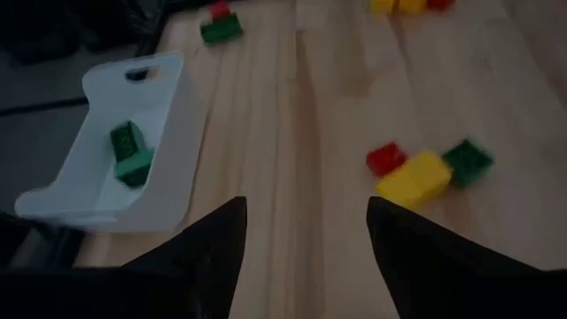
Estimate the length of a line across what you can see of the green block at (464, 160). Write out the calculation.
True size: about 3.3 cm
Opposite edges: (455, 147), (477, 178)
Size in pixels = sqrt((477 - 455)^2 + (178 - 147)^2) = 38 px
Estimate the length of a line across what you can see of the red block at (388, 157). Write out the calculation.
True size: about 3.3 cm
Opposite edges: (370, 168), (400, 150)
Size in pixels = sqrt((400 - 370)^2 + (168 - 150)^2) = 35 px
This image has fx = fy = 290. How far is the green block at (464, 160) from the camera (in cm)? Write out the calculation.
Depth = focal length * true size / size in pixels = 290 * 3.3 / 38 = 25.2 cm
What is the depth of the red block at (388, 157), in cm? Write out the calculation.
Depth = focal length * true size / size in pixels = 290 * 3.3 / 35 = 27.3 cm
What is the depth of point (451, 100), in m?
0.319
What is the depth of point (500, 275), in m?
0.050
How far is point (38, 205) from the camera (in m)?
0.270
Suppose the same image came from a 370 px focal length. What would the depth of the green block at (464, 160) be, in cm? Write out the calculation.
Depth = focal length * true size / size in pixels = 370 * 3.3 / 38 = 32.1 cm
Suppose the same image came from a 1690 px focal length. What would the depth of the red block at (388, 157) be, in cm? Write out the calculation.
Depth = focal length * true size / size in pixels = 1690 * 3.3 / 35 = 159.3 cm
